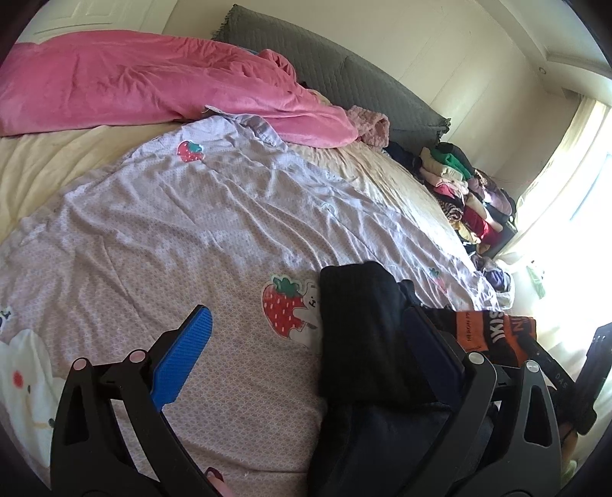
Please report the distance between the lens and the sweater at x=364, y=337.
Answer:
0.22 meters
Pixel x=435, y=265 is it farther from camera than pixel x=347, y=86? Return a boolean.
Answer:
false
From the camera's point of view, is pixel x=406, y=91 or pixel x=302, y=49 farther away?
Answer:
pixel x=406, y=91
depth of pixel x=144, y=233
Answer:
0.20 meters
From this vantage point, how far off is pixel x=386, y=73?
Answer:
1.60 meters
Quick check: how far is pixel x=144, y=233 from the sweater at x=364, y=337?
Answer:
0.25 meters
